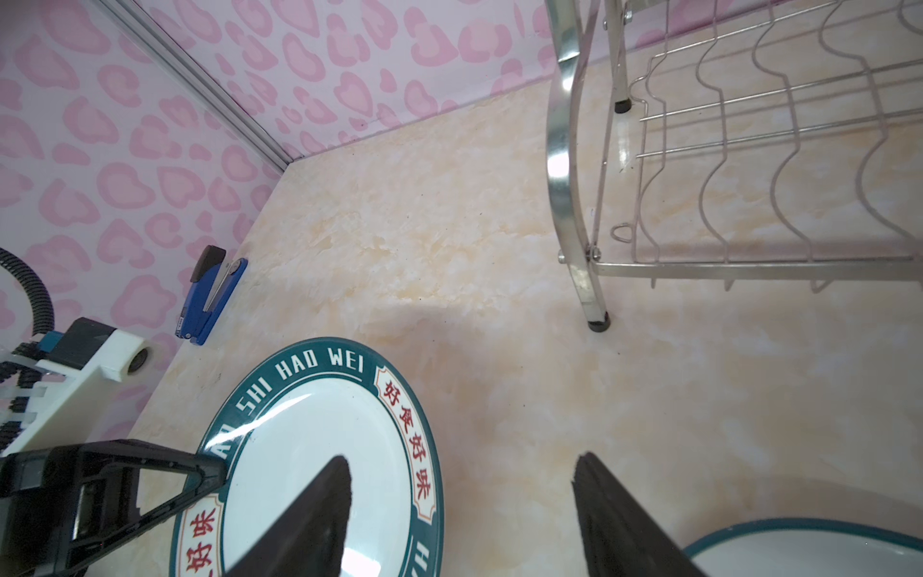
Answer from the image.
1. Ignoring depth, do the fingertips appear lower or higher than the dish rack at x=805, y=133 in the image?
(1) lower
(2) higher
(1) lower
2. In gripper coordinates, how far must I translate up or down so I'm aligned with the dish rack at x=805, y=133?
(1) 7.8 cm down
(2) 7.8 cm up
(2) 7.8 cm up
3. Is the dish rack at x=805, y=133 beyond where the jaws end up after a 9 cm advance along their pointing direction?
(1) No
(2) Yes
(2) Yes
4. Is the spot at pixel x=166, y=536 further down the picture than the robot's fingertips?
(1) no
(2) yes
(2) yes
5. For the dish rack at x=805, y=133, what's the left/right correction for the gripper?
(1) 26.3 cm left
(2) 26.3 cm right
(2) 26.3 cm right
